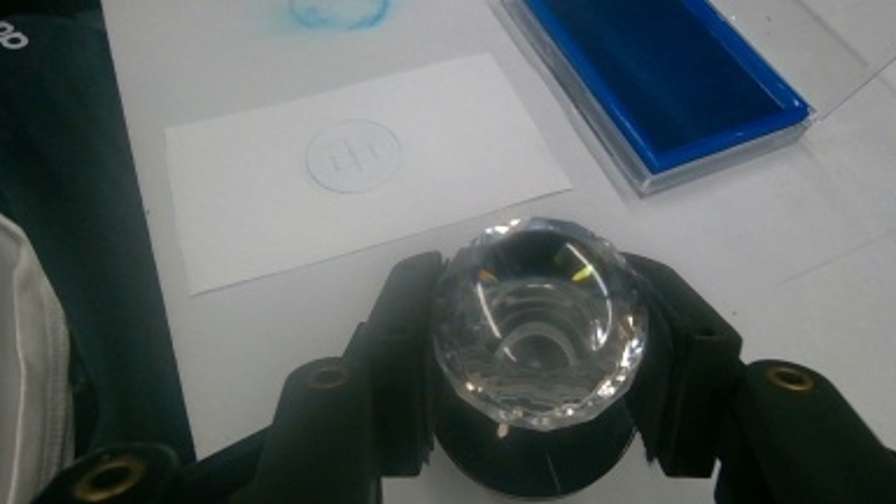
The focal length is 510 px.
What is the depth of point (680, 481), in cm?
16.0
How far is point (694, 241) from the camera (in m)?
0.202
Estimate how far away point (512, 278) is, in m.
0.094
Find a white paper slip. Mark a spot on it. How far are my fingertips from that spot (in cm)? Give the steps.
Where the fingertips would meet: at (526, 309), depth ~ 11.2 cm
White paper slip: at (320, 176), depth ~ 20.4 cm
Ahead = object depth - fingertip depth = 20.4 - 11.2 = 9.2 cm
Right of the fingertips ~ -7.5 cm
Down from the fingertips ~ -4.8 cm
Straight-line distance = sqrt(ahead**2 + right**2 + down**2) = sqrt(9.2**2 + (-7.5)**2 + (-4.8)**2) = 12.8 cm
